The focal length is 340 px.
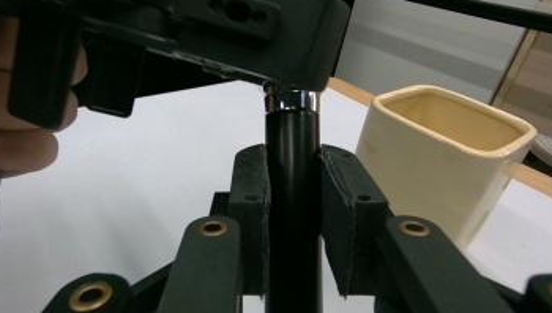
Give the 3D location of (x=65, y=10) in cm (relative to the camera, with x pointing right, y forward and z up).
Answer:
(-4.8, 7.5, 3.3)

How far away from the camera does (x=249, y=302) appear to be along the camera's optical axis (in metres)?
0.212

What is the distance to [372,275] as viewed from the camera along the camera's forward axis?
0.071 meters

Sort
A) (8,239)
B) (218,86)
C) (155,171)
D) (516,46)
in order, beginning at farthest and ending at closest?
1. (516,46)
2. (218,86)
3. (155,171)
4. (8,239)

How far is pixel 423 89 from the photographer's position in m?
0.252

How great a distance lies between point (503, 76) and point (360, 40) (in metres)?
0.615

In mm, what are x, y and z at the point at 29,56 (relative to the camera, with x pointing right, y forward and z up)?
(-62, 83, 25)

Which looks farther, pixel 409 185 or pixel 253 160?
pixel 409 185

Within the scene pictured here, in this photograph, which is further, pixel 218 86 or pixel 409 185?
pixel 218 86

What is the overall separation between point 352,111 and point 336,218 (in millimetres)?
416

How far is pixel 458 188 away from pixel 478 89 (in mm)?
1323

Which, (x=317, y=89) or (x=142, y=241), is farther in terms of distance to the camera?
(x=142, y=241)

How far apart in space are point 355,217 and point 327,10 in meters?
0.041

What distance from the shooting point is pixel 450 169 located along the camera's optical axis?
18.6 centimetres

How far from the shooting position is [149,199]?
27.5 centimetres

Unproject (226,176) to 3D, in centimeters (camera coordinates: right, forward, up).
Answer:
(-4.6, 31.5, -1.8)

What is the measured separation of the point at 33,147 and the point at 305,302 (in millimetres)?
110

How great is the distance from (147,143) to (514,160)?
30.4 cm

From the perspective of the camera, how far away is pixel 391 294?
0.212 ft

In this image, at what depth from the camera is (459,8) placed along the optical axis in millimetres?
1008

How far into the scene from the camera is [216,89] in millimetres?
478

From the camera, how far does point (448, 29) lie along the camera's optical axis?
4.331 feet

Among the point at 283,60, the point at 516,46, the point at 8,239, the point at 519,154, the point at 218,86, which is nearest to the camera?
the point at 283,60
